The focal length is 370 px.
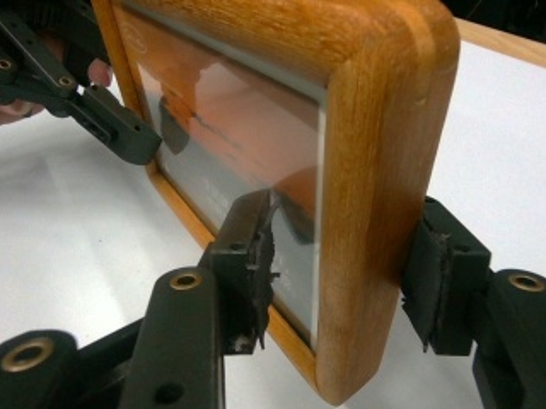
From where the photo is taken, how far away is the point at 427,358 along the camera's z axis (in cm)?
15.8

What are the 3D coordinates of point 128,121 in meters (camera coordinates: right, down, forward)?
(-0.067, -0.039, 0.177)

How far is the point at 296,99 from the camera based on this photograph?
0.253 ft

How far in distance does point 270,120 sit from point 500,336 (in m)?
0.07

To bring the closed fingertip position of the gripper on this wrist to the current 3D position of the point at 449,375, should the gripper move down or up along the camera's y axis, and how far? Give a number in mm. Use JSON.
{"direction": "down", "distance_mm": 65}

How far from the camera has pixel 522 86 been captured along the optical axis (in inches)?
11.41

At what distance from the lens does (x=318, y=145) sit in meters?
0.08

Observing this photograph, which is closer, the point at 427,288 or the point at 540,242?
the point at 427,288

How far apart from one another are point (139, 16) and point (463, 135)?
0.720 ft

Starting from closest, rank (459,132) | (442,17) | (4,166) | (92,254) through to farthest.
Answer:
(442,17), (92,254), (459,132), (4,166)

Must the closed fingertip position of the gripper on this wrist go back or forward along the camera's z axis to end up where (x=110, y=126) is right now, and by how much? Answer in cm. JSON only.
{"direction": "forward", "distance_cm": 6.8}

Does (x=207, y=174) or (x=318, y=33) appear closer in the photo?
(x=318, y=33)

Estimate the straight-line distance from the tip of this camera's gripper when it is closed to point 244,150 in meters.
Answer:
0.03

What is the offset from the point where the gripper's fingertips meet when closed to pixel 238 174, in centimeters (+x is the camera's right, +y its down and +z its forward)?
(-2.8, -1.9, 1.7)

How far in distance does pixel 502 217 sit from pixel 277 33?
191 millimetres

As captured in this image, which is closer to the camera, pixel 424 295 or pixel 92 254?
pixel 424 295

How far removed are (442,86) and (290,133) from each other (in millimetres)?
33

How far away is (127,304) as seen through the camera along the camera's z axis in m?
0.20

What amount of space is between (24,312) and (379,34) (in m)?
0.23

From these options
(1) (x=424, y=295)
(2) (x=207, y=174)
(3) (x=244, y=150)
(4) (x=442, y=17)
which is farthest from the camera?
(2) (x=207, y=174)

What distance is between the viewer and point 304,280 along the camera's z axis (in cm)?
10.0

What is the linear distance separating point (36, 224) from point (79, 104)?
0.389ft

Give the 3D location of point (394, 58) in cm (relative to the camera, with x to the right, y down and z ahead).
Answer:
(1.9, -2.3, 5.7)

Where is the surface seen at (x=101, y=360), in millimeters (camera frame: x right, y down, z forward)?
(-30, 27, 66)

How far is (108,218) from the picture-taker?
249mm

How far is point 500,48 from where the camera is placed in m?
0.37

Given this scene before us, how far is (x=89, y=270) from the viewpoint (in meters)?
0.22
